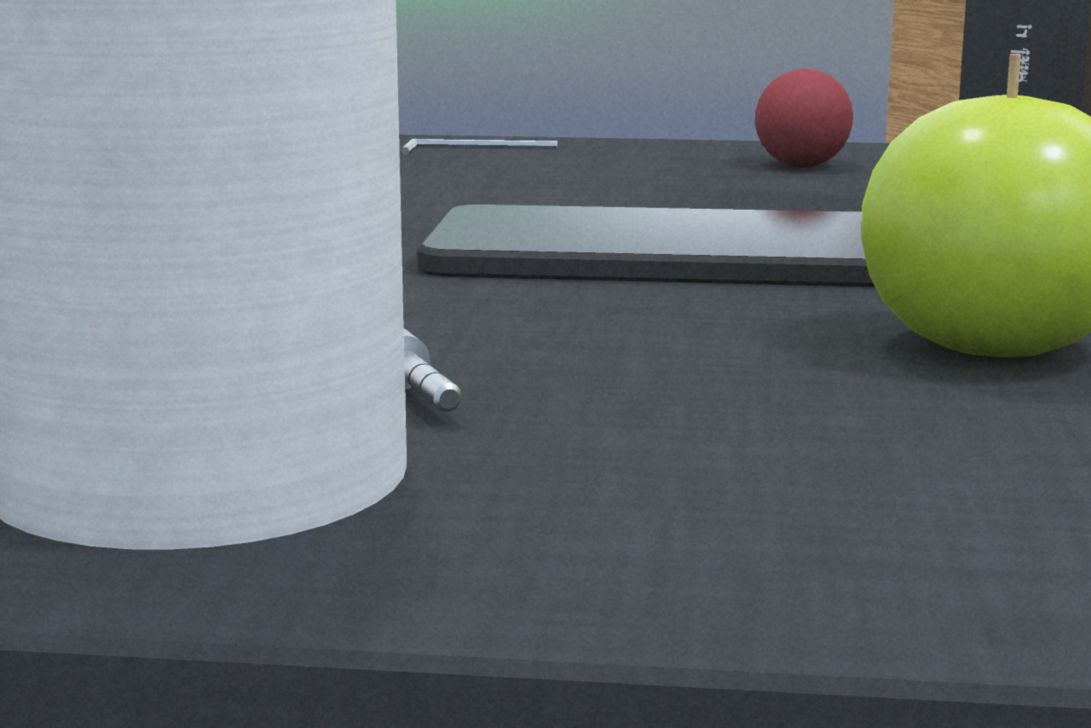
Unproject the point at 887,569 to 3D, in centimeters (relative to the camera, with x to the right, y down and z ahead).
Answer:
(5.8, 3.5, 27.9)

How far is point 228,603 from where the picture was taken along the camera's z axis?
266 mm

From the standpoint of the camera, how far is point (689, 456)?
0.334 meters

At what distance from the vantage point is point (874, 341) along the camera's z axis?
0.419 meters

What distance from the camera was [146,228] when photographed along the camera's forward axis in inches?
10.69

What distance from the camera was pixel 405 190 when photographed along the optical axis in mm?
628

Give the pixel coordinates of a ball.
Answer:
(804, 118)

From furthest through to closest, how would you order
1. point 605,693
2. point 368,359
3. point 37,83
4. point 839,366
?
point 839,366
point 368,359
point 37,83
point 605,693

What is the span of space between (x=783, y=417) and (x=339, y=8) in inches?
5.43

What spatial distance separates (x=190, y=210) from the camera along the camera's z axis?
0.272 metres

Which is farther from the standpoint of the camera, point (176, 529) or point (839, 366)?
point (839, 366)

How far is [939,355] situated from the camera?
407 millimetres

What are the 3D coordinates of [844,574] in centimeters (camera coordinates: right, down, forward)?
(5.0, 3.5, 27.7)

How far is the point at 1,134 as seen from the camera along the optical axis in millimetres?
274

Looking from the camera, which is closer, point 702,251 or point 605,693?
point 605,693

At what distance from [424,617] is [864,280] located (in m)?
0.249

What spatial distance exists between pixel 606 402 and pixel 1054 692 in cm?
15.0

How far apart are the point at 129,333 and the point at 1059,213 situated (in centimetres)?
20.9
